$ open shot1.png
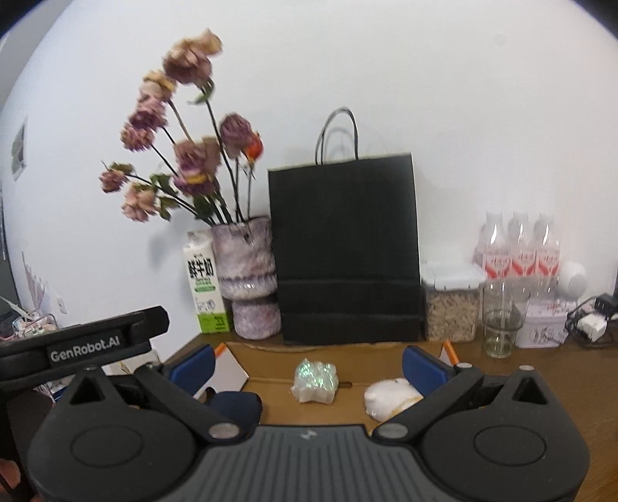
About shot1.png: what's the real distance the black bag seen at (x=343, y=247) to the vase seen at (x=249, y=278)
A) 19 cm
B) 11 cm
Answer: A
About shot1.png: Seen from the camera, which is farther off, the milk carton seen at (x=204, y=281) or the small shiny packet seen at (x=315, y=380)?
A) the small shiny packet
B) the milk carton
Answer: B
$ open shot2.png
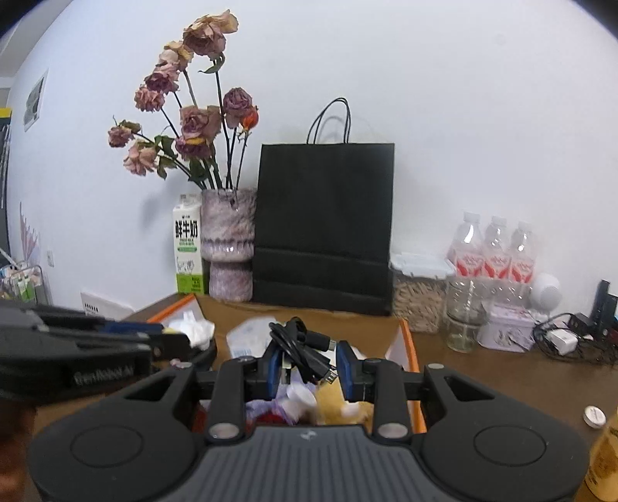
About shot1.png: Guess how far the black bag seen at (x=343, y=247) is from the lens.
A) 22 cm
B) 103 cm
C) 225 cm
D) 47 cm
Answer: D
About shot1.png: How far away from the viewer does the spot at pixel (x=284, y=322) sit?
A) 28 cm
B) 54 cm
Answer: B
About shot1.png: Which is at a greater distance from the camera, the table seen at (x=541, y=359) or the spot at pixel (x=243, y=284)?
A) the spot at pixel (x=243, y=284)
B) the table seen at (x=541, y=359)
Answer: A
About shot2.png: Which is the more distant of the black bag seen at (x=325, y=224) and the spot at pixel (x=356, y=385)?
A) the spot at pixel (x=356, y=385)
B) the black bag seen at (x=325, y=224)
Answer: B
